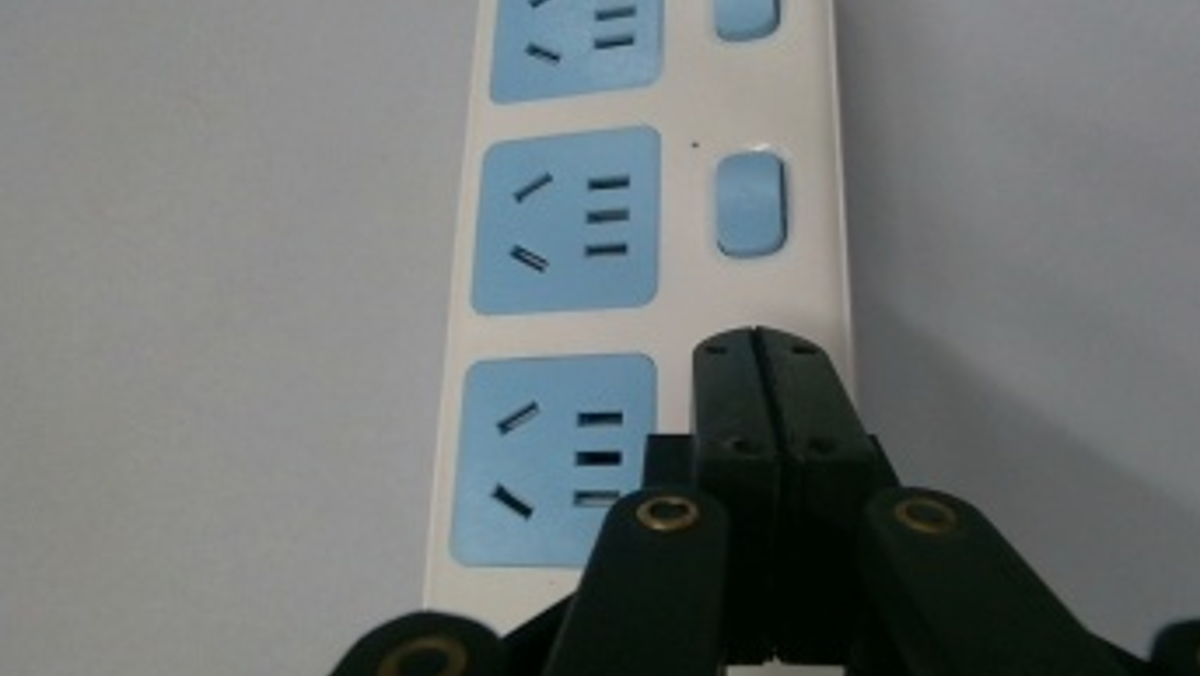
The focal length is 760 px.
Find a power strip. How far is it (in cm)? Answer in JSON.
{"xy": [652, 236], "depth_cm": 13.0}
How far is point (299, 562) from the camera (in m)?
0.161
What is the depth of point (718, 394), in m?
0.084
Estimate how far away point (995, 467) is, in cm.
13.6
